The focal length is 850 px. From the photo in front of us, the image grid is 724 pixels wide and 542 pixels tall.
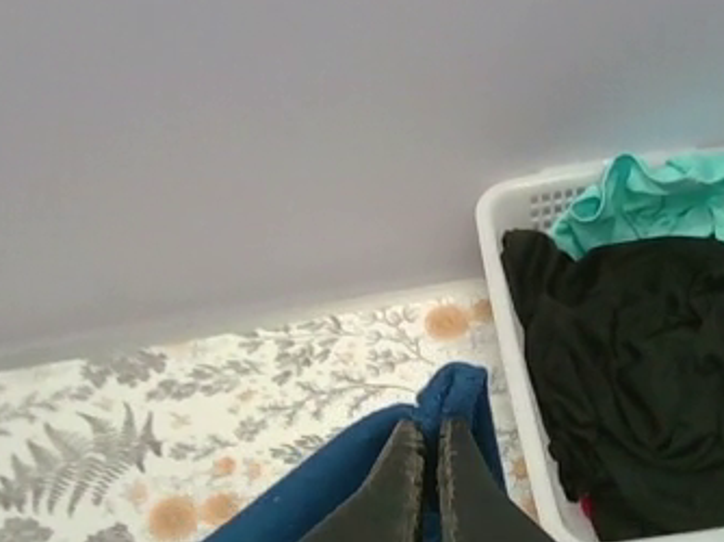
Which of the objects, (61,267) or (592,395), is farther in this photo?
(61,267)

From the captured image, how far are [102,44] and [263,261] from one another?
24.3cm

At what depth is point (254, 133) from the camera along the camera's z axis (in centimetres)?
68.5

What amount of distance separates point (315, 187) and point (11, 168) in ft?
0.773

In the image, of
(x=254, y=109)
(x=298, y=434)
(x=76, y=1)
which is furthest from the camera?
(x=298, y=434)

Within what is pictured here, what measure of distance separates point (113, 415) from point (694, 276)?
0.518m

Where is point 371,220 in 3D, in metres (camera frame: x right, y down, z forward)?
(0.010, -0.044, 0.760)

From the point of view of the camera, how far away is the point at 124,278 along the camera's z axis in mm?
791

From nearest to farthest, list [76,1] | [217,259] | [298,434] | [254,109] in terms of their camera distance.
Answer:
1. [76,1]
2. [254,109]
3. [298,434]
4. [217,259]

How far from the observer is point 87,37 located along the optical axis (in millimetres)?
615

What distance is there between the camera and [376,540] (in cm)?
8.9

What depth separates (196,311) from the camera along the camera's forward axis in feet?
2.708

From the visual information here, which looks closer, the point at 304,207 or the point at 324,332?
the point at 304,207

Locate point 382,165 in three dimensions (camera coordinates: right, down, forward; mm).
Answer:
(18, -87, 717)

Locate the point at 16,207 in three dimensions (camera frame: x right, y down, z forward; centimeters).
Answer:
(-28.0, -5.1, 72.4)

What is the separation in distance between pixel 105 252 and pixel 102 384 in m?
0.126

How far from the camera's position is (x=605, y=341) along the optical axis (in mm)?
655

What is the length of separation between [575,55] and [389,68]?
0.142 m

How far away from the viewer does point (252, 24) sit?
61.5 centimetres

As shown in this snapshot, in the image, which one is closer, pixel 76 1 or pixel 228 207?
pixel 76 1

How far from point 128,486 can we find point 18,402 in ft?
0.504

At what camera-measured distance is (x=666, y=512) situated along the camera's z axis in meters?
0.583

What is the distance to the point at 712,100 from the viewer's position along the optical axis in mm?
689
